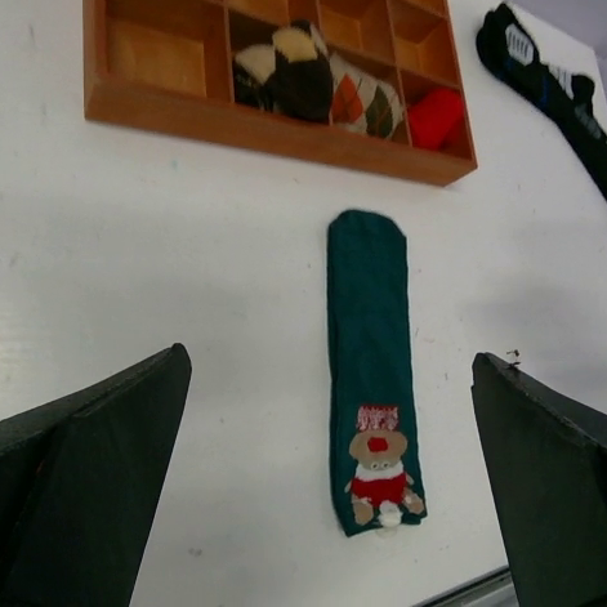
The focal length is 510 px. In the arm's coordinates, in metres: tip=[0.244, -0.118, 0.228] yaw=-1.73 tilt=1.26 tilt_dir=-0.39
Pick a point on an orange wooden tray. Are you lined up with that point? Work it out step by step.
Orange wooden tray: at (160, 45)
Spot straight below the gripper: (142, 412)
Error right in the image ≈ -0.025 m (as if seen from straight overhead; perspective puts the point's pixel right of the landing spot)
Error up in the image ≈ 0.269 m
Image right, in the arm's axes = (cos(yaw), sin(yaw)) = (cos(-1.73), sin(-1.73)) = (-0.159, -0.987)
Image up, in the arm's axes = (-sin(yaw), cos(yaw)) = (0.987, -0.159)
Move = error right * image right + error up * image up = -0.025 * (-0.159, -0.987) + 0.269 * (0.987, -0.159) = (0.269, -0.018) m
Goal = tip + move = (0.244, -0.118) + (0.269, -0.018) = (0.513, -0.136) m
Distance to move = sqrt(0.269^2 + (-0.018)^2) = 0.270 m
Lined up (within 0.02 m)? 0.270 >= 0.02, so no
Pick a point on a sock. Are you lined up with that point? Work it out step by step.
Sock: at (378, 491)
Spot straight below the gripper: (142, 412)
Error right in the image ≈ 0.181 m
Error up in the image ≈ -0.052 m
Image right, in the arm's axes = (cos(yaw), sin(yaw)) = (cos(-1.73), sin(-1.73)) = (-0.159, -0.987)
Image up, in the arm's axes = (-sin(yaw), cos(yaw)) = (0.987, -0.159)
Move = error right * image right + error up * image up = 0.181 * (-0.159, -0.987) + (-0.052) * (0.987, -0.159) = (-0.080, -0.170) m
Goal = tip + move = (0.244, -0.118) + (-0.080, -0.170) = (0.164, -0.288) m
Distance to move = sqrt((-0.080)^2 + (-0.170)^2) = 0.188 m
Lined up (within 0.02 m)? 0.188 >= 0.02, so no
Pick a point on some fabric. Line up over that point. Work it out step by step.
Fabric: at (366, 107)
Spot straight below the gripper: (142, 412)
Error right in the image ≈ 0.136 m
Error up in the image ≈ 0.257 m
Image right, in the arm's axes = (cos(yaw), sin(yaw)) = (cos(-1.73), sin(-1.73)) = (-0.159, -0.987)
Image up, in the arm's axes = (-sin(yaw), cos(yaw)) = (0.987, -0.159)
Move = error right * image right + error up * image up = 0.136 * (-0.159, -0.987) + 0.257 * (0.987, -0.159) = (0.232, -0.175) m
Goal = tip + move = (0.244, -0.118) + (0.232, -0.175) = (0.476, -0.293) m
Distance to move = sqrt(0.232^2 + (-0.175)^2) = 0.291 m
Lined up to begin with (within 0.02 m)? 0.291 >= 0.02, so no
